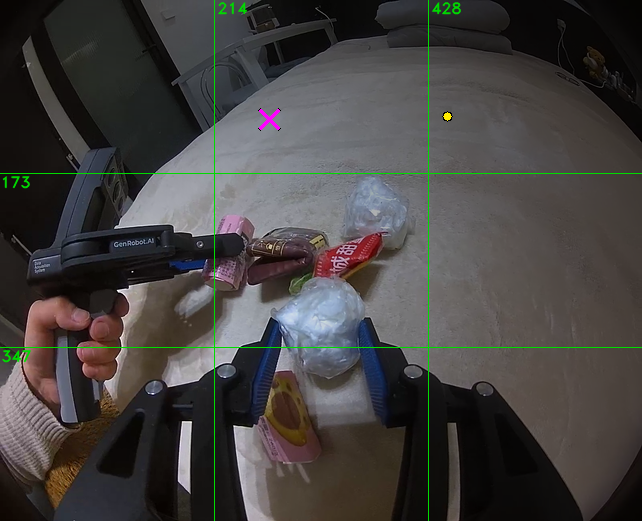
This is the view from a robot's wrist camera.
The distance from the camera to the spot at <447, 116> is 25.3 centimeters.
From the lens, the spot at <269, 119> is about 40.6 centimeters away.
